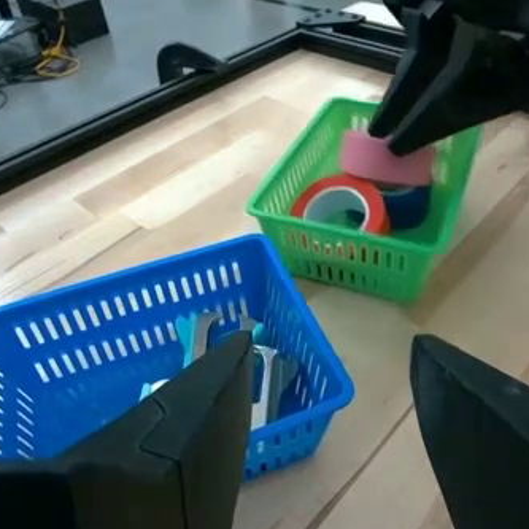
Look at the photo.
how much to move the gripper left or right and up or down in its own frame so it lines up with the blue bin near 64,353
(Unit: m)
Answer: left 0.127; down 0.080
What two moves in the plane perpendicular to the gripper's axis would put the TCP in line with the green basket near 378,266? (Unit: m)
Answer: right 0.042; down 0.045
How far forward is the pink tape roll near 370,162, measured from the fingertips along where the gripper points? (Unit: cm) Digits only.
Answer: 22.2
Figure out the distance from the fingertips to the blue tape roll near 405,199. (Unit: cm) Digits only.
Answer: 24.0
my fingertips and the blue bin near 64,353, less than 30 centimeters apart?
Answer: Yes.
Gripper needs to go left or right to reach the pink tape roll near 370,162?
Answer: right
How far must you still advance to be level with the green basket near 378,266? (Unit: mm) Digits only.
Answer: 180
